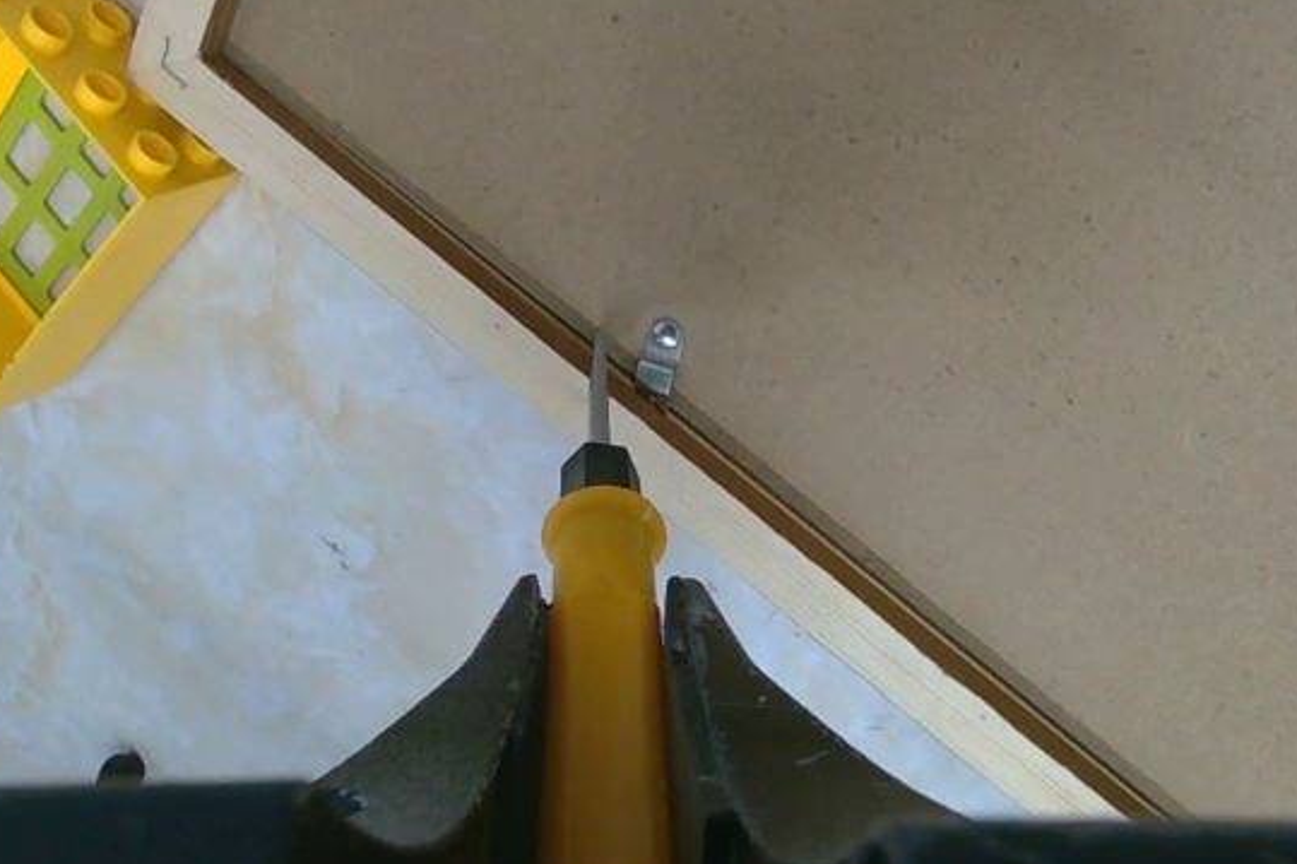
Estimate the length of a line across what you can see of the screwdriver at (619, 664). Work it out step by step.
Physical size ≈ 1.3 cm
Endpoints: (549, 664), (660, 664)
Apparent size = 660 - 549 = 111 px
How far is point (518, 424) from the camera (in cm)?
24.6
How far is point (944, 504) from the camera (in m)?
0.209
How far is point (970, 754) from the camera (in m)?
0.226
